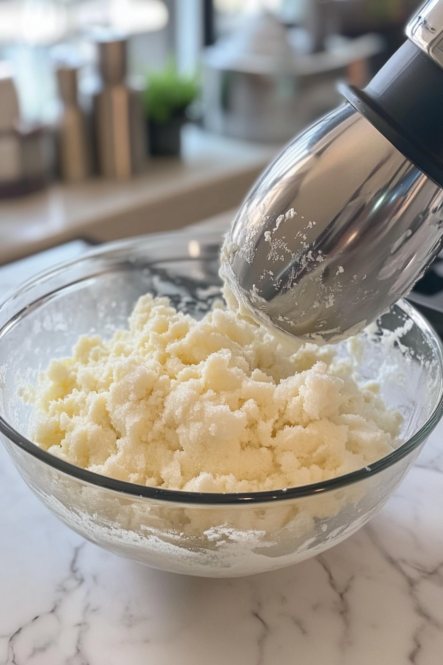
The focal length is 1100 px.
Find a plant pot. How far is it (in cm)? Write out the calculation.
Position in the image: (165, 136)
Edges: (155, 154), (180, 115)
Apparent span = sqrt((180 - 155)**2 + (154 - 115)**2) = 46 px
Real span ~ 8.3 cm
Depth = focal length * real span / apparent span = 1100 * 8.3 / 46 = 198.5 cm
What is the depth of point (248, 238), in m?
1.060
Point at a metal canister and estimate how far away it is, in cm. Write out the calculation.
Position in the image: (117, 114)
Edges: (111, 36), (123, 179)
Apparent span = sqrt((123 - 111)**2 + (179 - 36)**2) = 144 px
Real span ~ 24.1 cm
Depth = focal length * real span / apparent span = 1100 * 24.1 / 144 = 184.1 cm
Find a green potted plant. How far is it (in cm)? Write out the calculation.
Position in the image: (166, 108)
Edges: (161, 154), (172, 60)
Apparent span = sqrt((172 - 161)**2 + (154 - 60)**2) = 95 px
Real span ~ 16.5 cm
Depth = focal length * real span / apparent span = 1100 * 16.5 / 95 = 191.1 cm
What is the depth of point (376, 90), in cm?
101.8
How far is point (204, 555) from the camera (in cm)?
102.4
